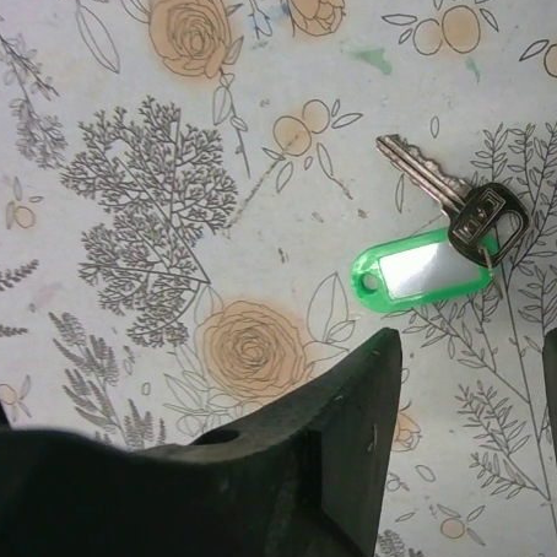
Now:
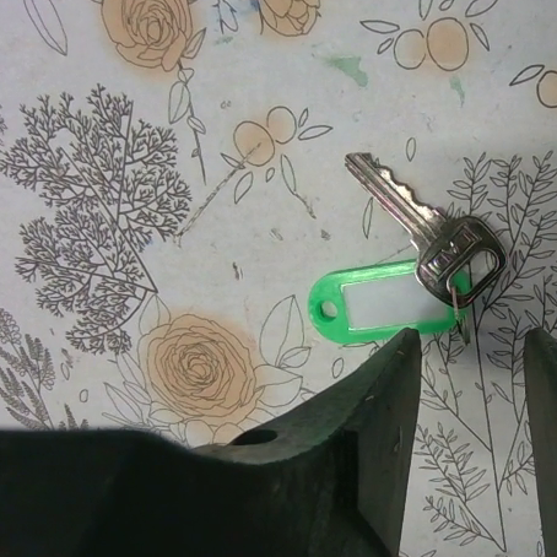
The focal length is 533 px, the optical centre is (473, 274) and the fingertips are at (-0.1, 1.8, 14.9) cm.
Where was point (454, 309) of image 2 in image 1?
[487, 269]
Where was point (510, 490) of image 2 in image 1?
[550, 439]
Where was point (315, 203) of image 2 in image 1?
[351, 184]
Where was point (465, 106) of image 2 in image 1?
[481, 83]
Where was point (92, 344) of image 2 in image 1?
[152, 338]
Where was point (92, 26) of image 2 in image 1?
[141, 44]
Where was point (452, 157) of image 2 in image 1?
[472, 131]
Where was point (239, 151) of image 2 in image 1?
[279, 144]
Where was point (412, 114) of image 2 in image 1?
[434, 95]
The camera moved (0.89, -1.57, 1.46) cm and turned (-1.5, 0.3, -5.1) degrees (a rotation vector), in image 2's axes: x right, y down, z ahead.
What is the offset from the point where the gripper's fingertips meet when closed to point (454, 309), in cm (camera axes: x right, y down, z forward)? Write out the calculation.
Same point in image 1: (487, 269)
Lens distortion: small
Corrected for the turn = (487, 269) rotated by (1.5, -0.3, 5.1) degrees = (485, 256)
Shift in y = 256 − 309 = -53 px
Pixels from centre = 256 − 274 = -18 px
Depth = (focal length × move down − pixels from centre × move ahead) / shift = (533 × (-1.57) − (-18) × 1.46) / (-53) = (-836.81 − (-26.28)) / (-53) = -810.53 / (-53) = 15.3 cm
Right of the camera = (x − centre x) × depth / focal length = (454 − 473) × 15.3 / 533 = -0.5 cm
Down from the camera = (y − centre y) × depth / focal length = (309 − 274) × 15.3 / 533 = 1.0 cm
From the fingertips = (right, down, depth) − fingertips = (-0.5, 1.0, 15.3) − (-0.1, 1.8, 14.9) = (-0.4, -0.8, 0.4) cm
Would the fingertips close on that exact spot? maybe
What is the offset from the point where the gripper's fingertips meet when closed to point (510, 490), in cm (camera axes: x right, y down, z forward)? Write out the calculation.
Same point in image 1: (550, 439)
Lens distortion: small
Corrected for the turn = (550, 439) rotated by (1.5, -0.3, 5.1) degrees = (532, 430)
Shift in y = 430 − 490 = -60 px
Pixels from centre = 430 − 274 = 156 px
Depth = (focal length × move down − pixels from centre × move ahead) / shift = (533 × (-1.57) − 156 × 1.46) / (-60) = (-836.81 − 227.76) / (-60) = -1064.57 / (-60) = 17.7 cm
Right of the camera = (x − centre x) × depth / focal length = (510 − 473) × 17.7 / 533 = 1.2 cm
Down from the camera = (y − centre y) × depth / focal length = (490 − 274) × 17.7 / 533 = 7.2 cm
From the fingertips = (right, down, depth) − fingertips = (1.2, 7.2, 17.7) − (-0.1, 1.8, 14.9) = (1.3, 5.4, 2.8) cm
Would the fingertips close on that exact spot? no
